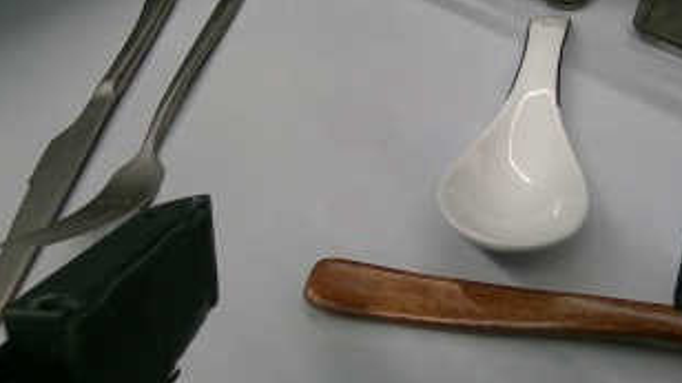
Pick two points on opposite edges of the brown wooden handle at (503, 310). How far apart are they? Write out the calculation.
Physical size ≈ 1.2 cm
Endpoints: (500, 330), (507, 286)
Size in pixels = √((507 - 500)² + (330 - 286)²) = 45 px
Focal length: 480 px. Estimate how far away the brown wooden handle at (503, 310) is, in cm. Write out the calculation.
Distance = focal length · physical size / size in pixels = 480 · 1.2 / 45 = 12.8 cm
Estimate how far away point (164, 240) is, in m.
0.069
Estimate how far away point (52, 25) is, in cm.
28.8
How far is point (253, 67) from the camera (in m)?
0.226
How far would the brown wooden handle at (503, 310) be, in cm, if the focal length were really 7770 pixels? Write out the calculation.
Distance = focal length · physical size / size in pixels = 7770 · 1.2 / 45 = 207.2 cm
